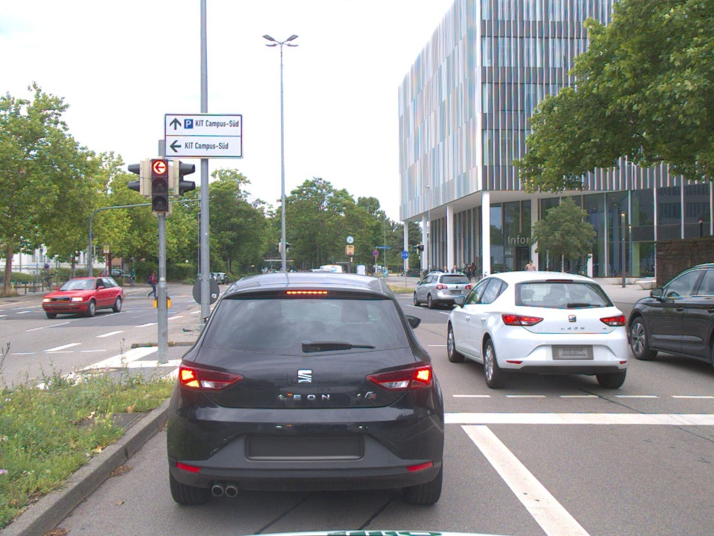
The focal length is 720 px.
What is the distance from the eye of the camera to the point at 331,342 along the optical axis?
161 inches

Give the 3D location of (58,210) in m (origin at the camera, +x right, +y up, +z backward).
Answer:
(-18.85, 3.45, -45.20)

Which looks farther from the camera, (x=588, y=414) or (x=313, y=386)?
(x=588, y=414)

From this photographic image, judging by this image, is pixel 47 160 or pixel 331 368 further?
pixel 47 160

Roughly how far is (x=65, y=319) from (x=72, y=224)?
2415cm

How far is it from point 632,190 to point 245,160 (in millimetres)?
59082

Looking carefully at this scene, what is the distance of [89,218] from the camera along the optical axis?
46647 millimetres

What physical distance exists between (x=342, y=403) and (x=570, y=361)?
4.72m

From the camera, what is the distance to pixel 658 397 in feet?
28.3

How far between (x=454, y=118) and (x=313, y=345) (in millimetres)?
73343

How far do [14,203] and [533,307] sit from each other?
1629 inches

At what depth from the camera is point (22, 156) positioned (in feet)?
136

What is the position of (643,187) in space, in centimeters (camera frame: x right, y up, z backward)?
(2653, 709, -6715)

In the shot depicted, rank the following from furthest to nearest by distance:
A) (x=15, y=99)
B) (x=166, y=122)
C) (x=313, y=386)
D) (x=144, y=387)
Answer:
1. (x=15, y=99)
2. (x=166, y=122)
3. (x=144, y=387)
4. (x=313, y=386)

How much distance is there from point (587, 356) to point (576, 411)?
0.75 metres

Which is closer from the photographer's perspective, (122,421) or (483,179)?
(122,421)

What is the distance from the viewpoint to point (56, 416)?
6332 mm

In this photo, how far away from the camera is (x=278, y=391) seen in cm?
402

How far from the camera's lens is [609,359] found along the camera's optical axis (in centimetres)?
812

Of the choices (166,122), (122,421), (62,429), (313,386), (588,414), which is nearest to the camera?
(313,386)

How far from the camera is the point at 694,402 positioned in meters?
8.35

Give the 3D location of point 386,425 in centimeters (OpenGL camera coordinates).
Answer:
(17, -84, -405)

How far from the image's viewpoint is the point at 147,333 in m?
18.1
